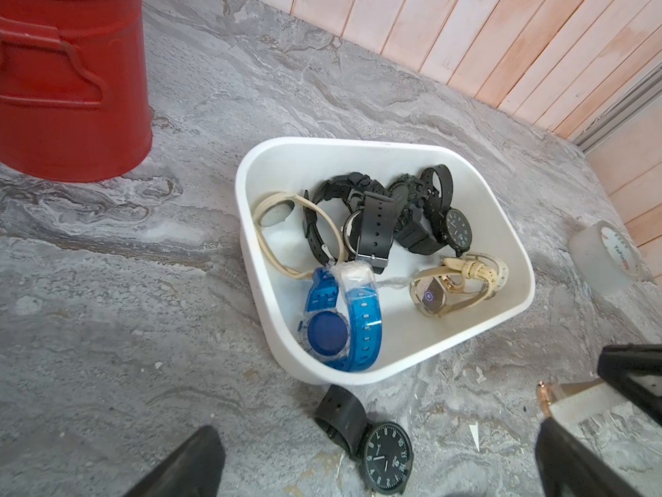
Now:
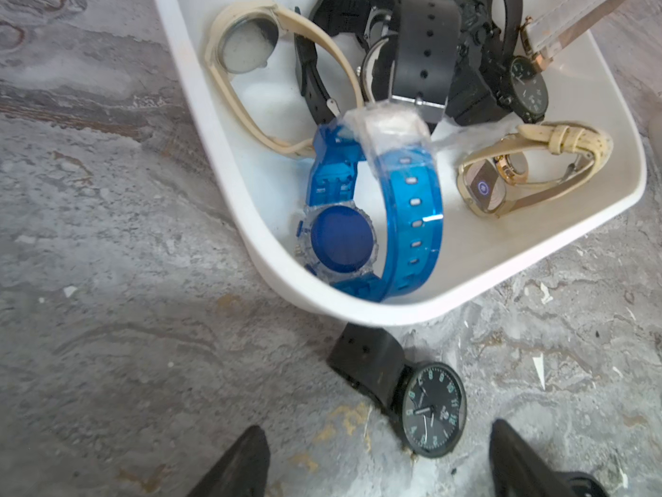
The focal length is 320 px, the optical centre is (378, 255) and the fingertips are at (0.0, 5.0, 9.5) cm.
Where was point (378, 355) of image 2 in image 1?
[346, 409]
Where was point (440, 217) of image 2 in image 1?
[379, 323]
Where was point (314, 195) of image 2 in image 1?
[310, 305]
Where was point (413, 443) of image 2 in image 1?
[371, 482]
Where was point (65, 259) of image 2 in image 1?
[157, 345]
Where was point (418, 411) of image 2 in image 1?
[376, 458]
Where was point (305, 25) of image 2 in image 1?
[311, 205]
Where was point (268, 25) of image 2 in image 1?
[290, 203]
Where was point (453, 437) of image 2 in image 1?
[403, 481]
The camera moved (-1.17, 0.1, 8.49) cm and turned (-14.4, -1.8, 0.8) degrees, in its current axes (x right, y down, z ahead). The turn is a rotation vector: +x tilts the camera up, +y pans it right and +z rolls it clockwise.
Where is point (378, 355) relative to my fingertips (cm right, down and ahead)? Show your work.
In image 1: (346, 409)
Lens distortion: small, but non-square pixels can throw off triangulation
Estimated depth ≈ 11.9 cm
Right of the camera ≈ 0.0 cm
Down from the camera ≈ 3.5 cm
From the fingertips = (right, down, depth) − fingertips = (0.0, 3.5, 11.9) − (0.0, 5.0, 9.5) = (0.0, -1.5, 2.4) cm
Would the fingertips close on that exact spot? no
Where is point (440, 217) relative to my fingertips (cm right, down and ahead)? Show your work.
In image 1: (379, 323)
Lens distortion: small
Corrected for the turn = (379, 323) rotated by (14.4, 1.8, -0.8) degrees = (389, 241)
Parallax in x = 389 − 440 = -51 px
Pixels from centre = 389 − 378 = 11 px
Depth = (focal length × move right − pixels from centre × move ahead) / parallax = (320 × (-1.17) − 11 × 8.49) / (-51) = (-374.4 − 93.39) / (-51) = -467.79 / (-51) = 9.2 cm
Right of the camera = (x − centre x) × depth / focal length = (440 − 378) × 9.2 / 320 = 1.8 cm
Down from the camera = (y − centre y) × depth / focal length = (217 − 255) × 9.2 / 320 = -1.1 cm
From the fingertips = (right, down, depth) − fingertips = (1.8, -1.1, 9.2) − (0.0, 5.0, 9.5) = (1.8, -6.1, -0.3) cm
Would the fingertips close on that exact spot? no
